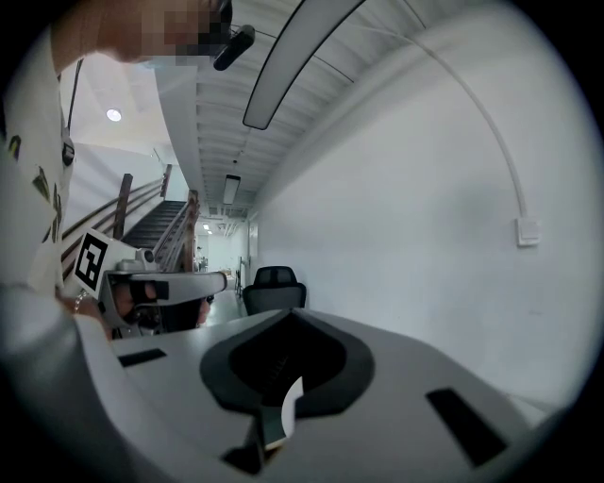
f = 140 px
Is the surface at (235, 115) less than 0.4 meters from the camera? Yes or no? no
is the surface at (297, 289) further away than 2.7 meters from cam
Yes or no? no
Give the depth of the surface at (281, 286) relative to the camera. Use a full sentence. From the lens, the surface at (281, 286) is about 1.125 meters away.
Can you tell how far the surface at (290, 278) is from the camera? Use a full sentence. The surface at (290, 278) has a depth from the camera of 1.218 meters.
